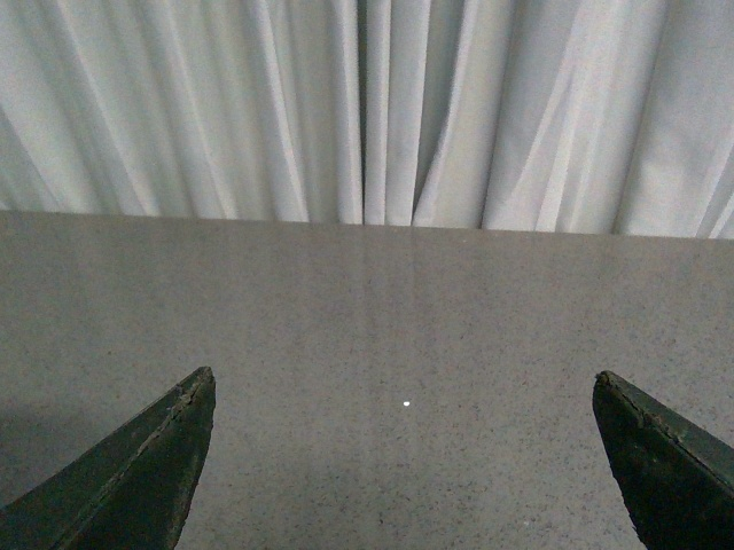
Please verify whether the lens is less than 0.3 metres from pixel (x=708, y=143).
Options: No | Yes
No
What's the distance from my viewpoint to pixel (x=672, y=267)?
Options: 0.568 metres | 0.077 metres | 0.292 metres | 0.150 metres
0.568 metres
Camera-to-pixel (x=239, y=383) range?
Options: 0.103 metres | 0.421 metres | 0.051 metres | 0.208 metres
0.421 metres
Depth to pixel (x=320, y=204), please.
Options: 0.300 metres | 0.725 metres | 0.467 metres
0.725 metres
